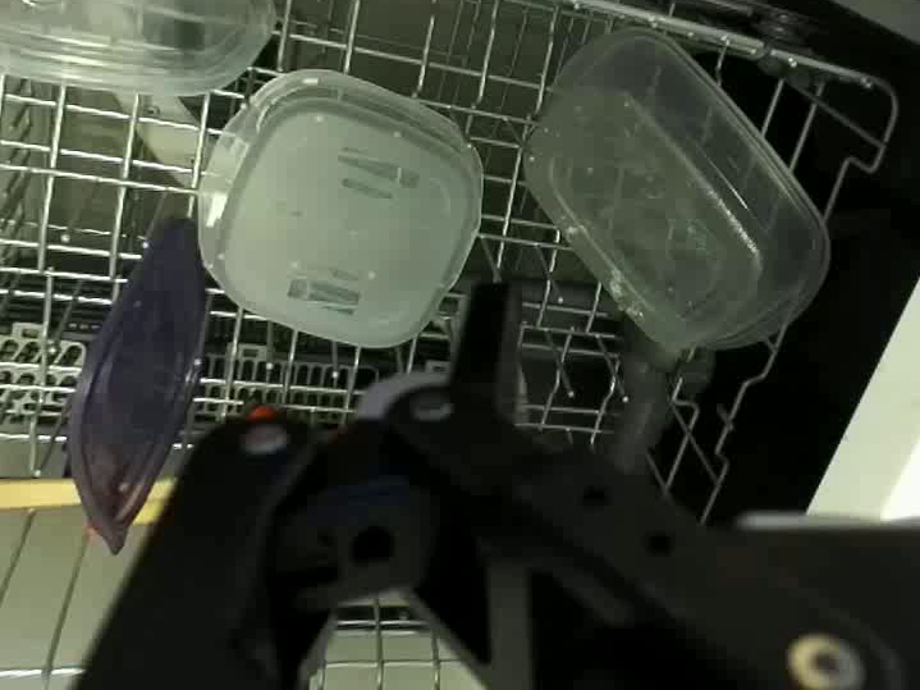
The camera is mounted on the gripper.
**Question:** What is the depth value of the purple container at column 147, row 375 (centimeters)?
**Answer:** Its depth is about 51.8 centimeters.

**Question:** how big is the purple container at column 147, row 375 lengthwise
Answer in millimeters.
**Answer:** Roughly 172 millimeters at its longest.

